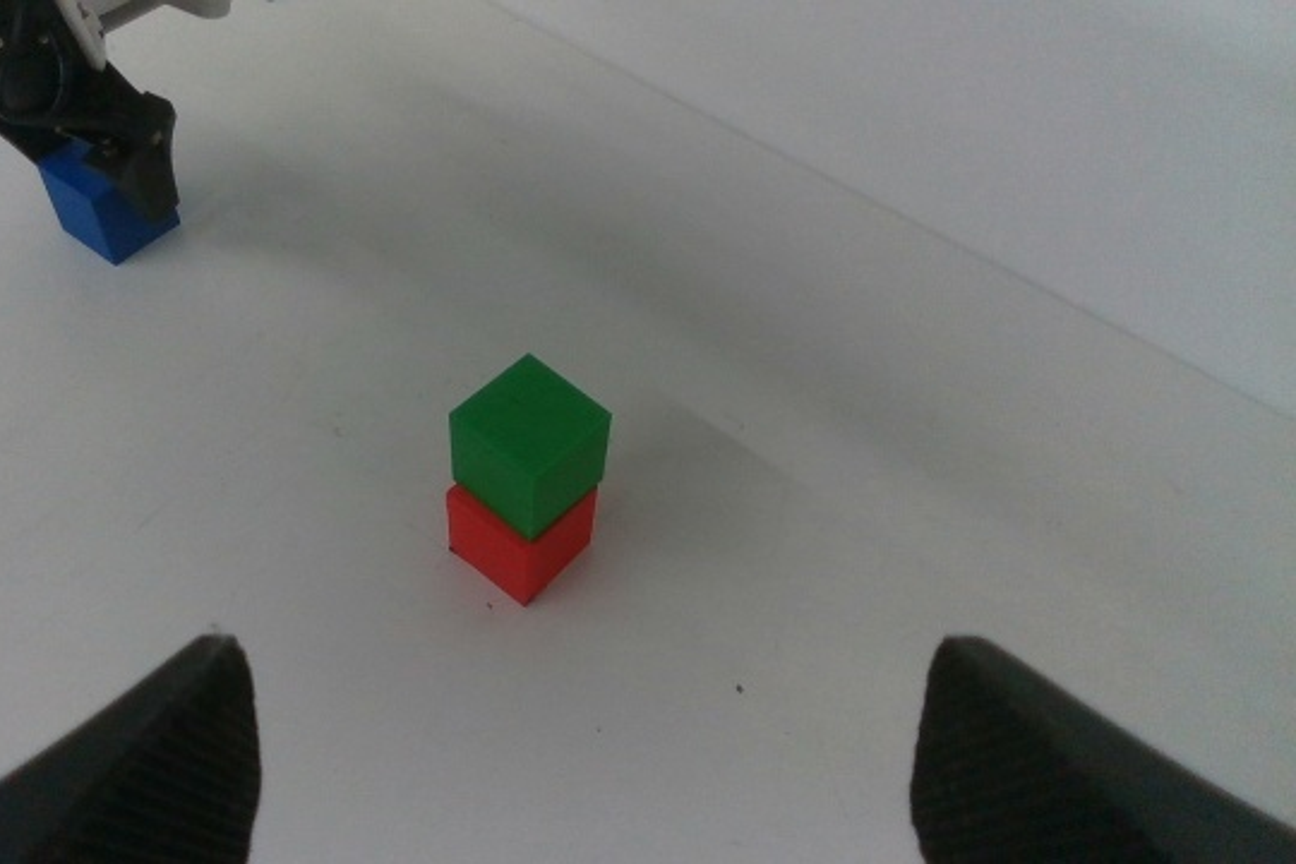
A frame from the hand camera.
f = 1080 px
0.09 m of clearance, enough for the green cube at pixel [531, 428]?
Yes
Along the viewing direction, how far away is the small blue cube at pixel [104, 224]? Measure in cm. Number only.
61.3
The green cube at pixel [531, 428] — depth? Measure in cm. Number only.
45.2
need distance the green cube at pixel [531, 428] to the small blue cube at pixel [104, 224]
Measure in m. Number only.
0.309
